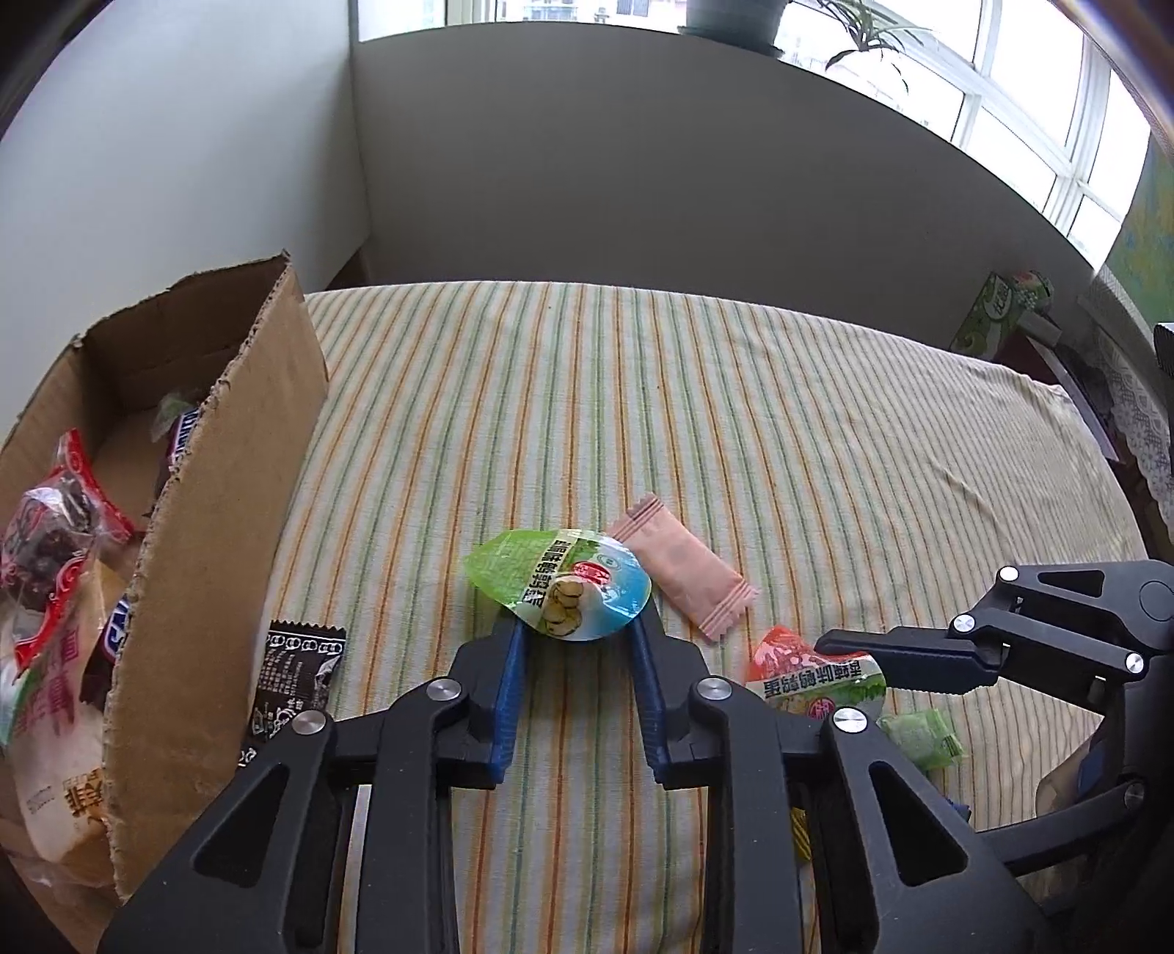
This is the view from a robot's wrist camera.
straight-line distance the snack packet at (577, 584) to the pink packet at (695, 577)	4.4 cm.
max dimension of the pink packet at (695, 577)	4.8 cm.
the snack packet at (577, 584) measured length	4.5 cm.
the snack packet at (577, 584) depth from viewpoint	10.6 cm.
